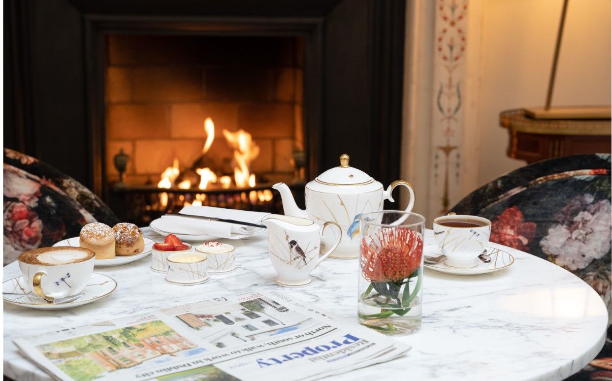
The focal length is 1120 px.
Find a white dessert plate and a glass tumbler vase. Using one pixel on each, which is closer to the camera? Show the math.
White dessert plate: at (117, 258), depth ≈ 183.2 cm
Glass tumbler vase: at (390, 271), depth ≈ 155.4 cm
Comparison: 155.4 < 183.2
Closer to the camera: glass tumbler vase
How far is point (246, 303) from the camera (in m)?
1.65
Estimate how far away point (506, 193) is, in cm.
225.8
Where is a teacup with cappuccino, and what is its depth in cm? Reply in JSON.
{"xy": [57, 270], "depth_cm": 162.1}
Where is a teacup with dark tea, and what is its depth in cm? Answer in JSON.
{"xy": [461, 238], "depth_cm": 180.9}
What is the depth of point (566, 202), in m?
2.18
